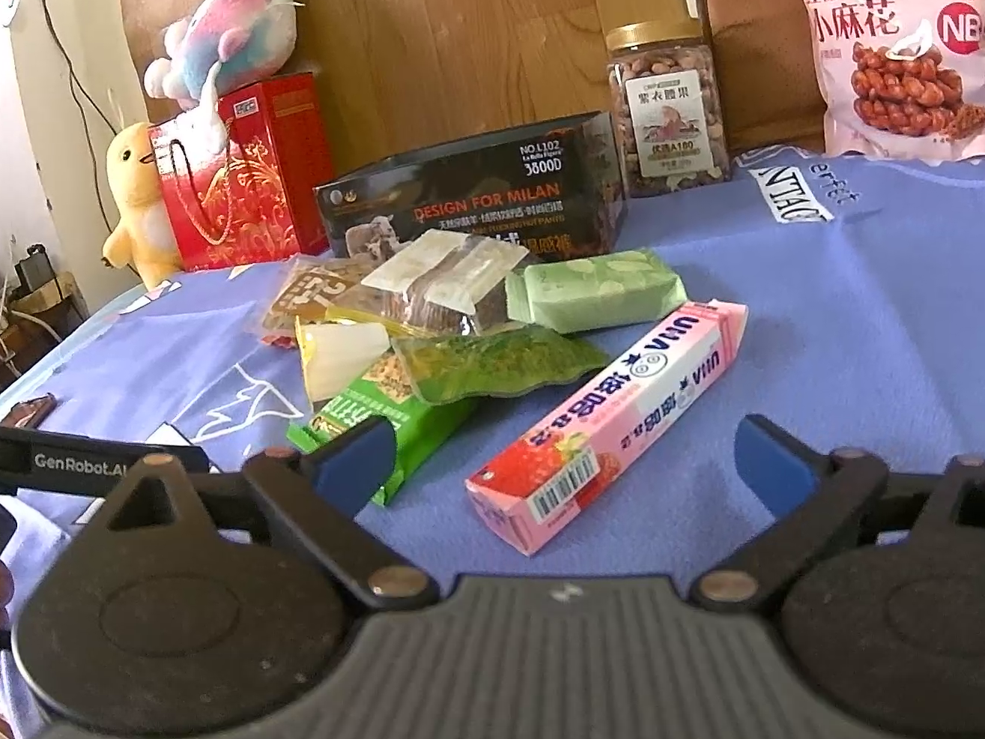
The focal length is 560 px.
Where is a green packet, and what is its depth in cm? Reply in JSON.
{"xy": [625, 285], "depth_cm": 25.6}
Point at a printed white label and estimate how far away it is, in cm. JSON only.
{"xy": [667, 103], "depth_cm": 45.4}
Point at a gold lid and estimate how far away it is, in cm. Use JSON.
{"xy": [679, 28], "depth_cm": 44.2}
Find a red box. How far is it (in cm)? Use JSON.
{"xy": [246, 204], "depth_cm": 53.1}
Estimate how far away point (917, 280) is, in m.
0.23
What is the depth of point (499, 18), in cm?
53.7
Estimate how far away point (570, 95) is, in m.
0.57
